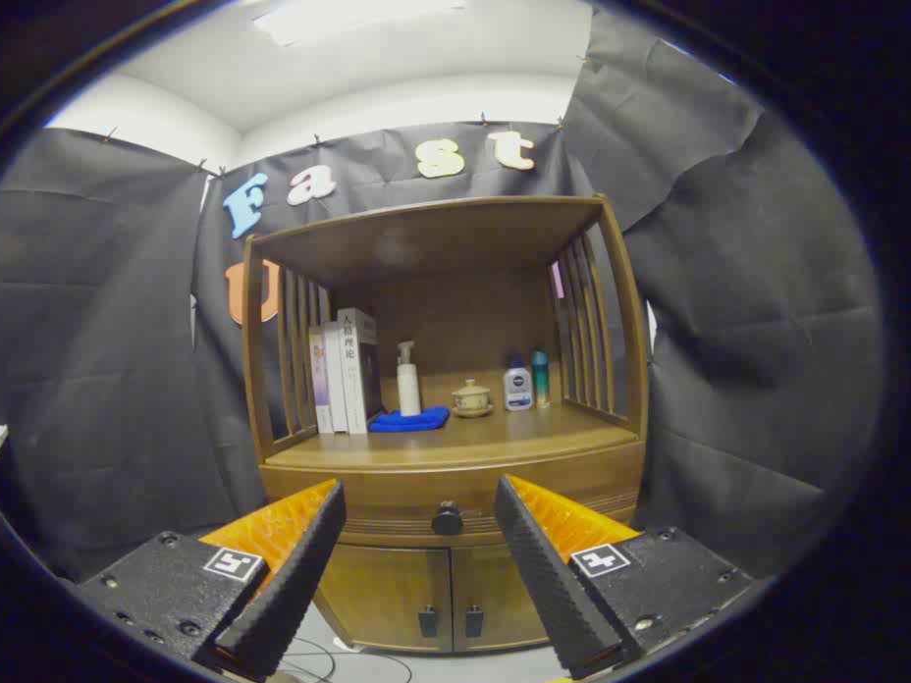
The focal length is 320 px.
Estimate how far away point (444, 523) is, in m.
0.341
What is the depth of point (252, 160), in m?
1.194
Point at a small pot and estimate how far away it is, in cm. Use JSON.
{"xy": [470, 395], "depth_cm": 71.3}
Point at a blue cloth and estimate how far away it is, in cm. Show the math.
Location: (392, 423)
Endpoints: (370, 424), (448, 416)
Span in pixels = √((448 - 370)² + (424 - 416)²) = 78 px
Physical span ≈ 16.5 cm
Depth = focal length · physical span / span in pixels = 320 · 16.5 / 78 = 67.7 cm
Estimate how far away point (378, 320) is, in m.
0.847
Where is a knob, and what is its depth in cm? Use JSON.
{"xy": [448, 523], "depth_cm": 34.0}
